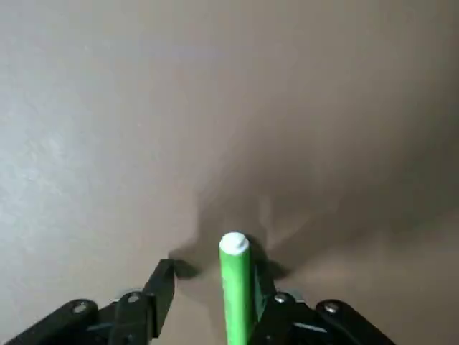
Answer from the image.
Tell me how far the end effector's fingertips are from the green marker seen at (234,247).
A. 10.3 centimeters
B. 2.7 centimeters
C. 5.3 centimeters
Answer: B
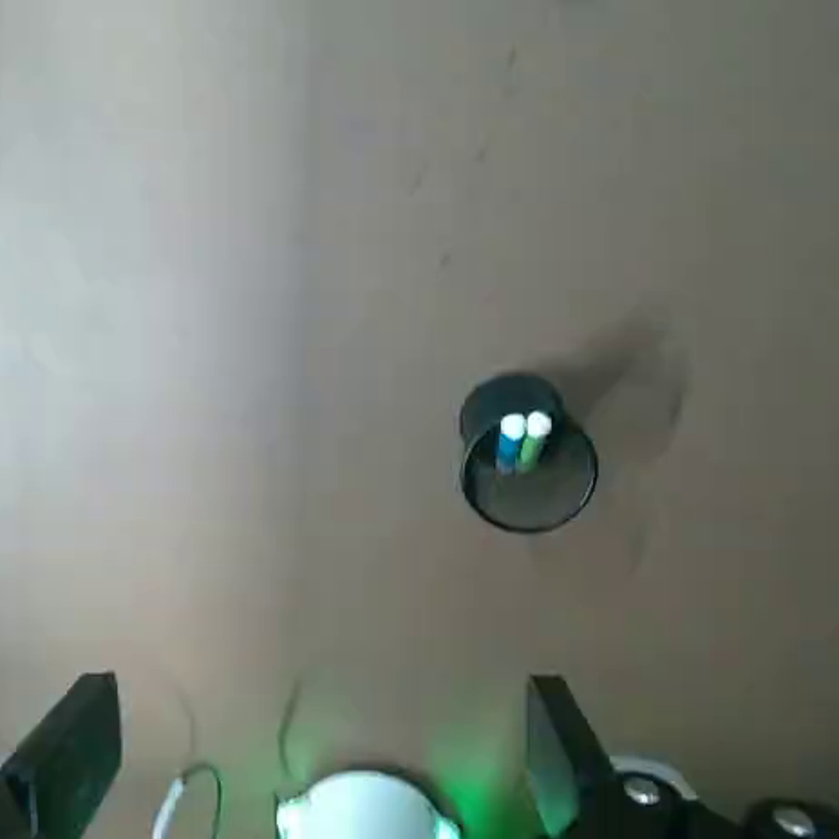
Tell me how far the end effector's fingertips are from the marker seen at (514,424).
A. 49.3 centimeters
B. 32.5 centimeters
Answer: B
